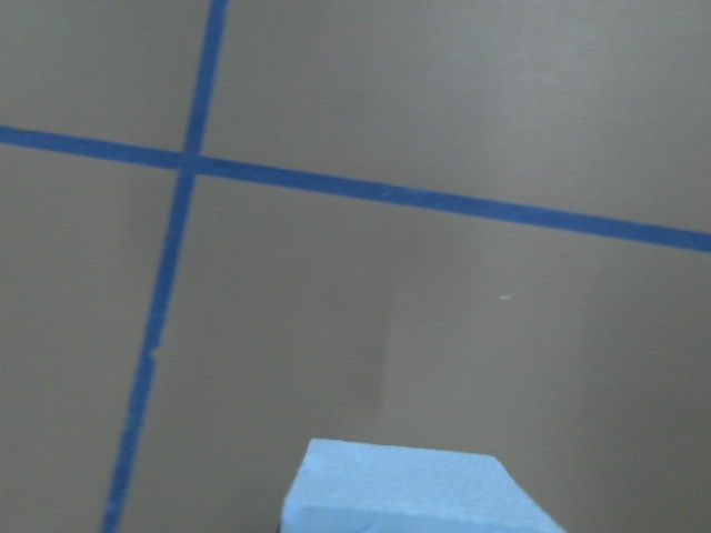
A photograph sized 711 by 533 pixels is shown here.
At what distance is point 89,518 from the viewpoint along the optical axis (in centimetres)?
26.8

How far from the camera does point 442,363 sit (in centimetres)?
27.0

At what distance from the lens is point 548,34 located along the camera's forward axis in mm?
280

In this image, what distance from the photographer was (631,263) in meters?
0.272

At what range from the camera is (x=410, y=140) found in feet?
0.910

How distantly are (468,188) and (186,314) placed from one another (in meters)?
0.166

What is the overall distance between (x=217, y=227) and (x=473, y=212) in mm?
138

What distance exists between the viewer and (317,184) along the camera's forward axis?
0.277m

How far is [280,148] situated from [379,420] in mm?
155

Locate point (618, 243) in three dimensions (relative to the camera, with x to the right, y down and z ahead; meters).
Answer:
(0.140, -0.011, 0.272)

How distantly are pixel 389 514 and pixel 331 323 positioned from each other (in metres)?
0.160

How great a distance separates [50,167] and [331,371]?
0.190 metres

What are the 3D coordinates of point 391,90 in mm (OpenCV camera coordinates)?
(20, -95, 279)

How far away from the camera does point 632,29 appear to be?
279mm

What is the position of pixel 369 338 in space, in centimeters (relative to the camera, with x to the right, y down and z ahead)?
(0.7, 3.9, 27.2)

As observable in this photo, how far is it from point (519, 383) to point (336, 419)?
0.098m

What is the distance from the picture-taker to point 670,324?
10.61 inches

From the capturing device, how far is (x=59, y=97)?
28.2cm
